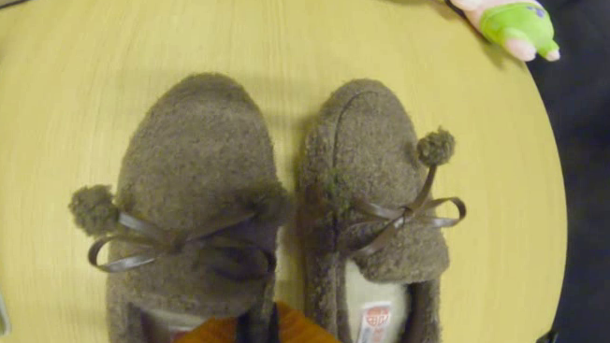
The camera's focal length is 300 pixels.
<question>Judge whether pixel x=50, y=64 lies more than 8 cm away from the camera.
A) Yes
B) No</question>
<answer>A</answer>
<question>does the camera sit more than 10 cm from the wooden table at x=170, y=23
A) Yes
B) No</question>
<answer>A</answer>
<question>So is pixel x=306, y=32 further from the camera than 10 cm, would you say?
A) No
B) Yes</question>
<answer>B</answer>
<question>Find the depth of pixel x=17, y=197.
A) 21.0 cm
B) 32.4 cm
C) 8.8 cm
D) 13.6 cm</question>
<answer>D</answer>
